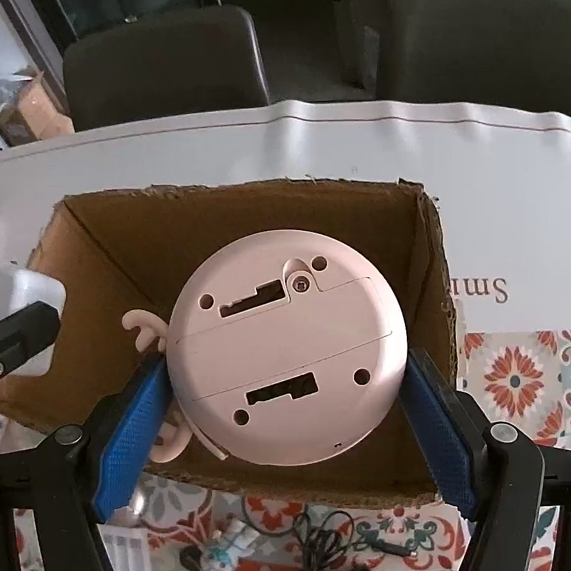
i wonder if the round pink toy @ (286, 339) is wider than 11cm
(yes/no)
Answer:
no
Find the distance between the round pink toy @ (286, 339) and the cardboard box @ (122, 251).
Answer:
20.4cm
